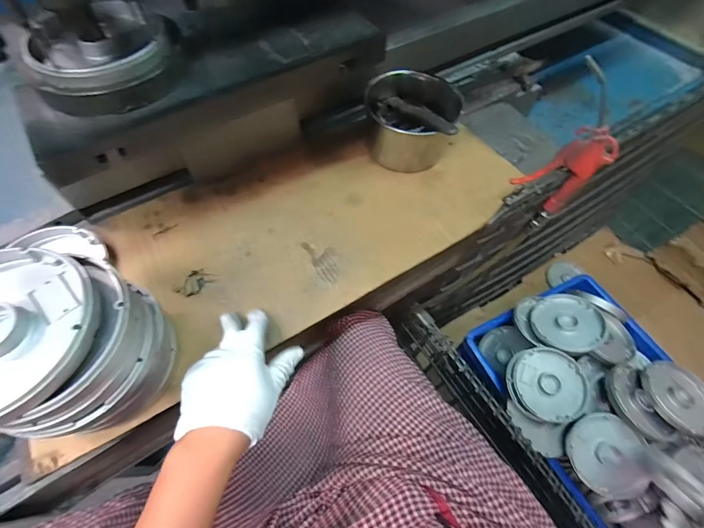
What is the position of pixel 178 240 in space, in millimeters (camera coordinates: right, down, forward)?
(-245, -33, 486)

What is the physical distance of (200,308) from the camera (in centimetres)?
43.7

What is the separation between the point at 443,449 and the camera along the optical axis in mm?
433

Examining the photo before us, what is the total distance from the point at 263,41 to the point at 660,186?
1330 millimetres

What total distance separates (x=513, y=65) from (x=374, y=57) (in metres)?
0.419

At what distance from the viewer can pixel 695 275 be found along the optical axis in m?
1.176

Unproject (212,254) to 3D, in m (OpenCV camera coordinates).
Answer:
(-0.193, -0.013, 0.475)

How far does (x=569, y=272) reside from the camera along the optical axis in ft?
4.073

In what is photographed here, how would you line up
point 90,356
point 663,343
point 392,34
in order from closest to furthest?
point 90,356 → point 392,34 → point 663,343

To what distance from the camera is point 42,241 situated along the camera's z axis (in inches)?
17.25

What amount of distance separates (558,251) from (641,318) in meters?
0.368

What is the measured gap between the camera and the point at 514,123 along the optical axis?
2.154 feet

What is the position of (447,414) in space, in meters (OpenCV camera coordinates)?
(0.132, 0.208, 0.486)

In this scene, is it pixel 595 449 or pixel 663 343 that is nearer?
pixel 595 449

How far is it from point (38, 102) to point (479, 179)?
58.0 centimetres

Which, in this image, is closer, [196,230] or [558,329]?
[196,230]

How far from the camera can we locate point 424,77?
533mm

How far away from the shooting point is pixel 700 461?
70.3 centimetres

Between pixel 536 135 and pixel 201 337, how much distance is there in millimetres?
644

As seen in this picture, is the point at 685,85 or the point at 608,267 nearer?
the point at 685,85

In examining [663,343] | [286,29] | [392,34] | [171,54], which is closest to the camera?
[171,54]

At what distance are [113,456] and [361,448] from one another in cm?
44.2

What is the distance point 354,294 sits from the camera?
458mm
